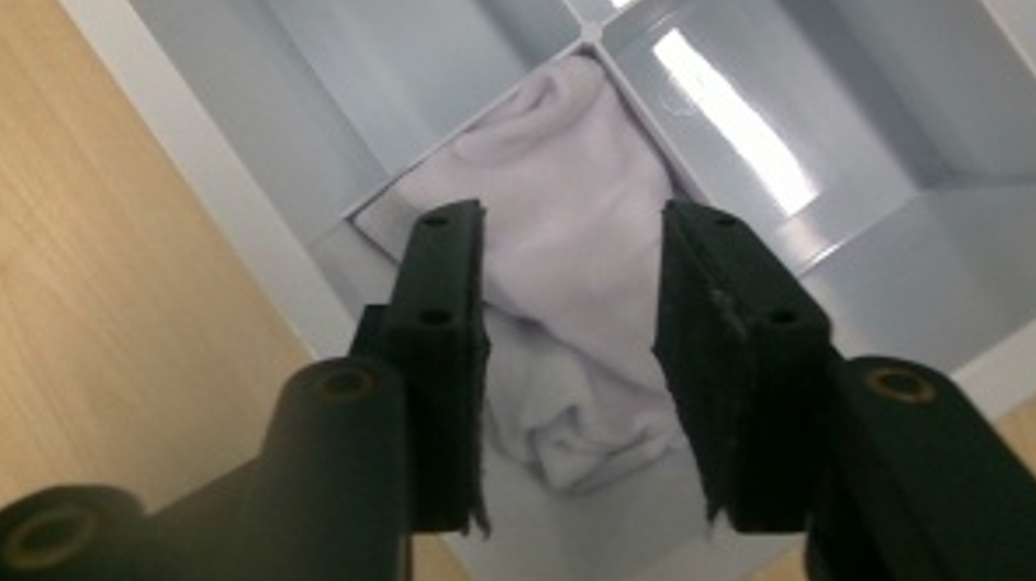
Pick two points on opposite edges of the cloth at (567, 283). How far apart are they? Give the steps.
True size ≈ 7.2 cm
Endpoints: (468, 129), (673, 447)
Size in pixels = √((673 - 468)² + (447 - 129)²) = 378 px
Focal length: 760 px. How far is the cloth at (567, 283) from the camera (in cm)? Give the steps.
Depth = focal length · true size / size in pixels = 760 · 7.2 / 378 = 14.5 cm
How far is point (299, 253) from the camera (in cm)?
11.8
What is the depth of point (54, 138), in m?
0.20
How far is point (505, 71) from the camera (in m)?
0.19
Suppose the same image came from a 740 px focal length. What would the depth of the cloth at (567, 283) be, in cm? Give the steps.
Depth = focal length · true size / size in pixels = 740 · 7.2 / 378 = 14.1 cm
